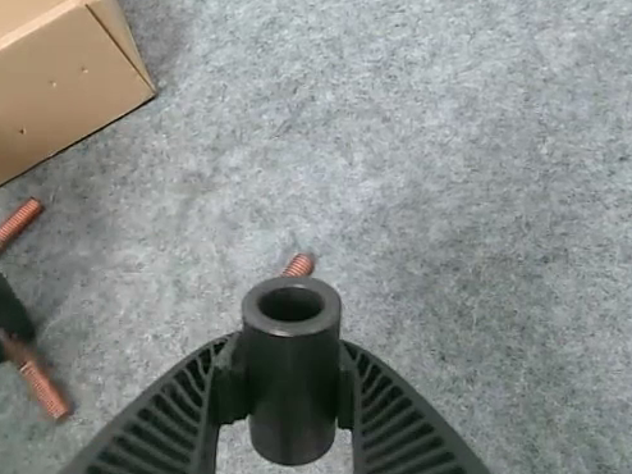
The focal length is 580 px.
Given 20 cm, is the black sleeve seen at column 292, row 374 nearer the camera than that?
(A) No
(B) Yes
B

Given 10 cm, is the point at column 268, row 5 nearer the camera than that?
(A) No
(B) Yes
A

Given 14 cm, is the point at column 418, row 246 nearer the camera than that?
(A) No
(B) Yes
A

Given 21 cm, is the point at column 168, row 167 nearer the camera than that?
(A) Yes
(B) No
B

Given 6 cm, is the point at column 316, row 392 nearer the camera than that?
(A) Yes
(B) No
B

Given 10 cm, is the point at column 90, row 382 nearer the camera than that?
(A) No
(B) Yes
A

